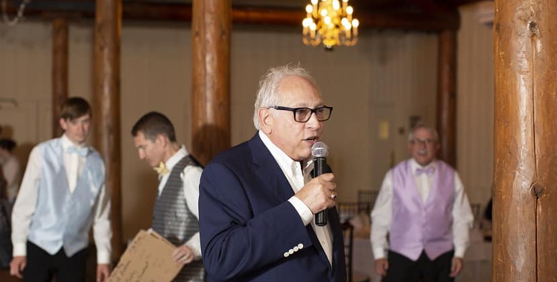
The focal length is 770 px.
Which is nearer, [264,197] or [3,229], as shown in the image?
[264,197]

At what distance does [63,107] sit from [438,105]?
8322 mm

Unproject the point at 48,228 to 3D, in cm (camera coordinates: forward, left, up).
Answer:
(428, 129, -49)

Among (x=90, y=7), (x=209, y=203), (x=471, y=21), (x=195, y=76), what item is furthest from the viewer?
(x=471, y=21)

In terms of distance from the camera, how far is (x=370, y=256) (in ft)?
21.6

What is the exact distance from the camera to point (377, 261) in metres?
5.27

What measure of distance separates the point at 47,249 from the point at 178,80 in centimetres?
838

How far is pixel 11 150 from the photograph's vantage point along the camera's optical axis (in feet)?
34.3

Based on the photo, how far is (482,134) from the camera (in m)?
12.2

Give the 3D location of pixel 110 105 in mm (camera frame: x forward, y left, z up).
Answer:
(8053, 1769, 371)

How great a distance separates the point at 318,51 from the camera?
13165 millimetres

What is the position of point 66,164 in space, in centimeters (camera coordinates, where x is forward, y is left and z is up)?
(441, 122, -14)

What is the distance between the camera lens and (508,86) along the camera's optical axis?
9.28 ft

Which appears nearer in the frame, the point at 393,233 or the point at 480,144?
the point at 393,233

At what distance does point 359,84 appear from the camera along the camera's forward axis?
13368 mm

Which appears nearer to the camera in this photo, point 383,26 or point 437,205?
point 437,205

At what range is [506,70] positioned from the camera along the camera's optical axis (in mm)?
2838

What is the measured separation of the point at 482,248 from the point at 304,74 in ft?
14.3

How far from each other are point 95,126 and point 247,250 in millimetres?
6214

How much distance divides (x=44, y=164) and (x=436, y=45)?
9520 mm

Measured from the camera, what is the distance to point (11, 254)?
5.13m

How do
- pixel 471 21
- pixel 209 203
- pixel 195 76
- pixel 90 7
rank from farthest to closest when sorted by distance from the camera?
1. pixel 471 21
2. pixel 90 7
3. pixel 195 76
4. pixel 209 203

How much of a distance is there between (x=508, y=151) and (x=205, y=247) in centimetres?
119
